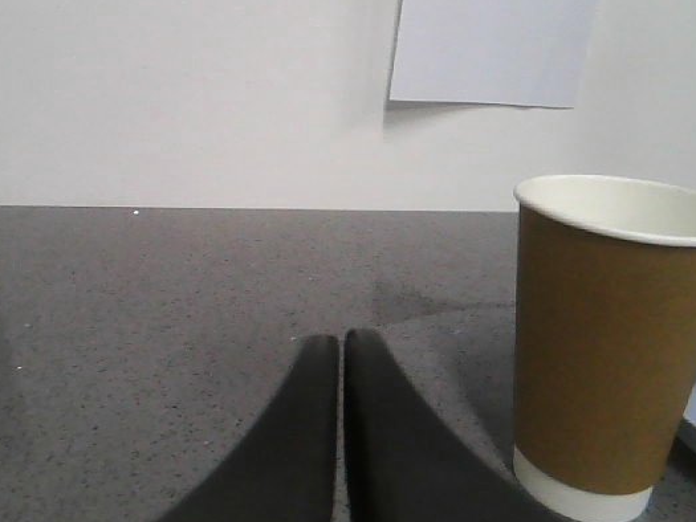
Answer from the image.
Query: distance camera pixel <639, 451>
Tell me briefly.
Result: Around 10.6 in.
Query: Pixel <519, 94> and pixel <480, 448>: which one is nearer to the camera? Answer in a sentence.
Result: It looks like pixel <480, 448> is nearer.
Query: Give me the direct distance from pixel <273, 45> to pixel <198, 52>. Tell me briefly.
Result: Approximately 2.8 in.
